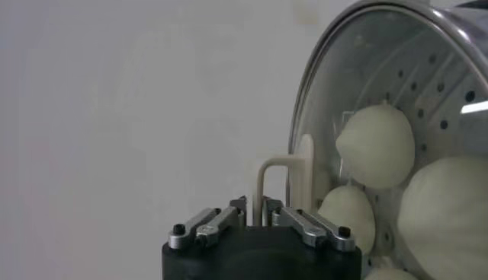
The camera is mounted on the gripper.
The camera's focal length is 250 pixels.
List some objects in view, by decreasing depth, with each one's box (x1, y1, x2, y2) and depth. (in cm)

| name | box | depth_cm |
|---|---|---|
| white steamed bun | [318, 186, 375, 254] | 26.4 |
| white steamed bun | [336, 104, 415, 189] | 21.3 |
| white steamed bun | [398, 157, 488, 280] | 13.6 |

